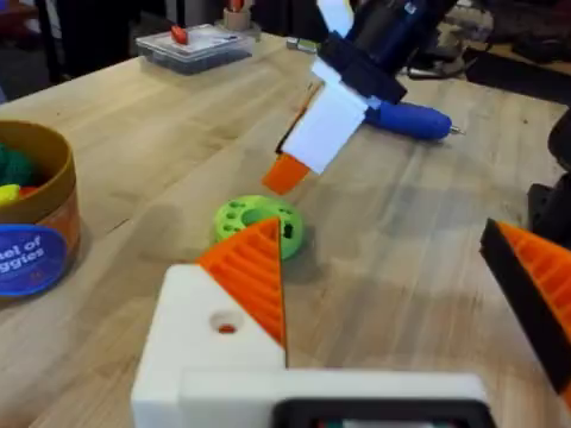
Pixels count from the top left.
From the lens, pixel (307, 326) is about 35 centimeters away.
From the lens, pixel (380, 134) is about 66 centimeters away.
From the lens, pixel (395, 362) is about 33 centimeters away.
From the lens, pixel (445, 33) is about 157 centimeters away.
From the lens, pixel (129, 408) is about 28 centimeters away.
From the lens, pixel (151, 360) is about 10 centimeters away.
